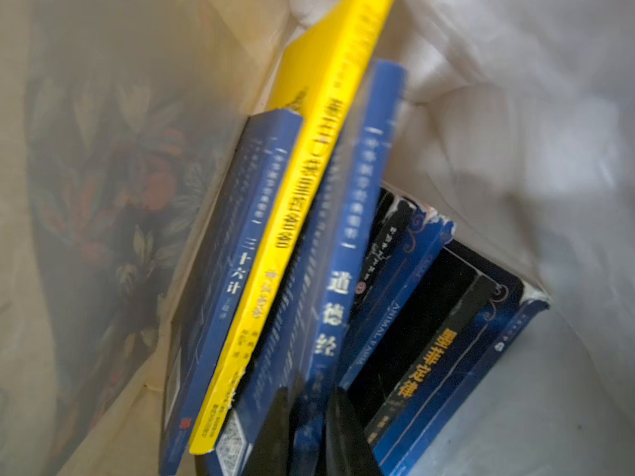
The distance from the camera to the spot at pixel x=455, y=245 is 13 cm.
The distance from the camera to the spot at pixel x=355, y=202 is 9 cm.
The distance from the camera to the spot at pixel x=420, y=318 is 13 cm.
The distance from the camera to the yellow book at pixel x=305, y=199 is 11 cm.
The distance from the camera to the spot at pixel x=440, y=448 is 13 cm.
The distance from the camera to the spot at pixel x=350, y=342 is 14 cm.
